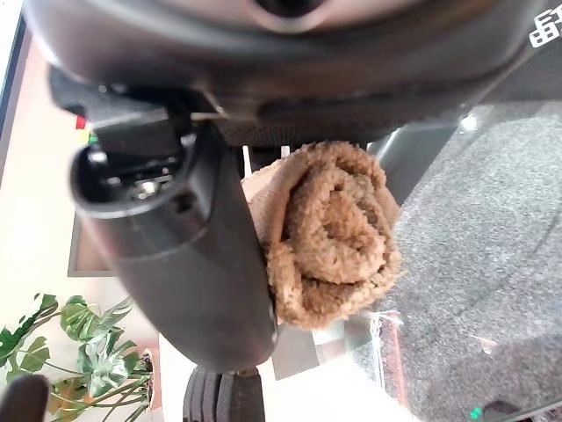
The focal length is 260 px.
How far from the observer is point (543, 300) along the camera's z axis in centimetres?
43.6

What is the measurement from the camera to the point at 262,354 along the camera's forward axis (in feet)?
0.303

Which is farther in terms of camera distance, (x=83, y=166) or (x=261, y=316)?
(x=261, y=316)

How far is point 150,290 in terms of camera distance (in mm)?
66

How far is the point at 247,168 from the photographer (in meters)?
0.108

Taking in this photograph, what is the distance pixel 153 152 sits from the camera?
61 millimetres

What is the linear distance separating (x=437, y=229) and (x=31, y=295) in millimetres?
1567

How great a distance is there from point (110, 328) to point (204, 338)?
4.069 ft

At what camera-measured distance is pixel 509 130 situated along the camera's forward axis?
1.613 ft

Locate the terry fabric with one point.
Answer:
[334, 229]

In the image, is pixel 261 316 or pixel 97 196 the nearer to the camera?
pixel 97 196

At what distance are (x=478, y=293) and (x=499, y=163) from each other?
0.247 meters

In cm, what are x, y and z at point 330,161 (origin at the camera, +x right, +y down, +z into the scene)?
(1.6, -1.9, 8.6)

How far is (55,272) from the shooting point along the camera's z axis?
3.977 ft

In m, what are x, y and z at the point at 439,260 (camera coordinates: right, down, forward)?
(0.334, 0.085, 0.557)

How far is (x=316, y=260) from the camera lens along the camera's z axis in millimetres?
89

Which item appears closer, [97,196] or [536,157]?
[97,196]

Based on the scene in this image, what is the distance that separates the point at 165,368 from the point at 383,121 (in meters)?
0.555
